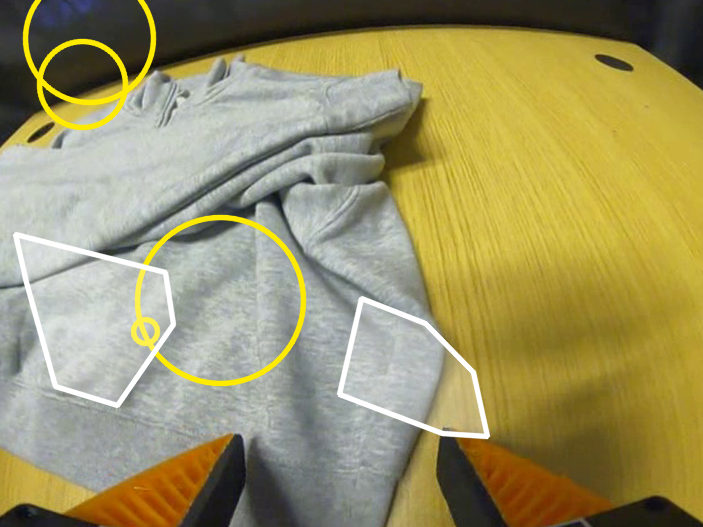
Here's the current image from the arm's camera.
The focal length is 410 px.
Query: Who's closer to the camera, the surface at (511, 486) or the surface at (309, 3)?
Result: The surface at (511, 486) is closer to the camera.
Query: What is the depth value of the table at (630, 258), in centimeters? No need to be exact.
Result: The depth is 20 centimetres.
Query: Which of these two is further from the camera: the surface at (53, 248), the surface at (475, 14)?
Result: The more distant is the surface at (475, 14).
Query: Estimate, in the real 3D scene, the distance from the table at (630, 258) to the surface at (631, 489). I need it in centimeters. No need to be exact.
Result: Around 15 centimetres, point to point.
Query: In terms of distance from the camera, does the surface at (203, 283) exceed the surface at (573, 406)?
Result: yes
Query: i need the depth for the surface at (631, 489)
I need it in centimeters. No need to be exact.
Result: Maybe 12 centimetres.
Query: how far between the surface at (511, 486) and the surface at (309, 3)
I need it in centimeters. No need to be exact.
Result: 56 centimetres
